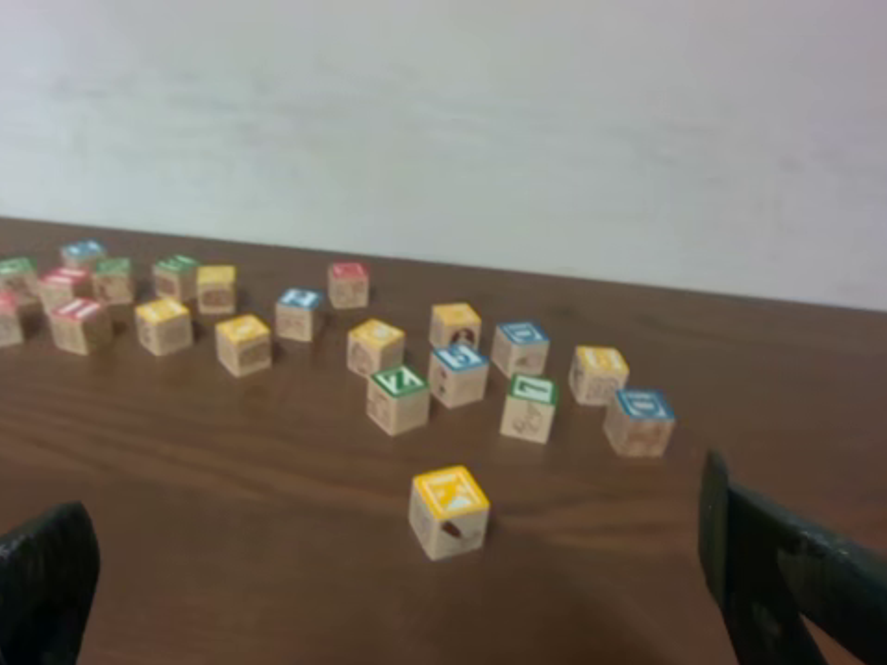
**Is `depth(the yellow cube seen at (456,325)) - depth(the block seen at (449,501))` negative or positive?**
Positive.

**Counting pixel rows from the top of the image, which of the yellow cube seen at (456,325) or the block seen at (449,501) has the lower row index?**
The yellow cube.

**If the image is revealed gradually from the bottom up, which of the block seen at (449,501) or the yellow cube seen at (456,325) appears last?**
The yellow cube.

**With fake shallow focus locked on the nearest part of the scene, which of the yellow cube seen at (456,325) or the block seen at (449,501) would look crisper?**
The block.

